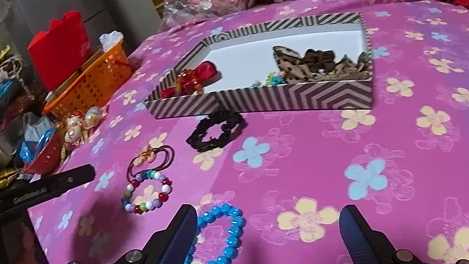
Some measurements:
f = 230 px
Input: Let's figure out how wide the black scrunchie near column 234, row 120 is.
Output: 2.5 inches
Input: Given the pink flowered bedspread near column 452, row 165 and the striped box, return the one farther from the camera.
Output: the striped box
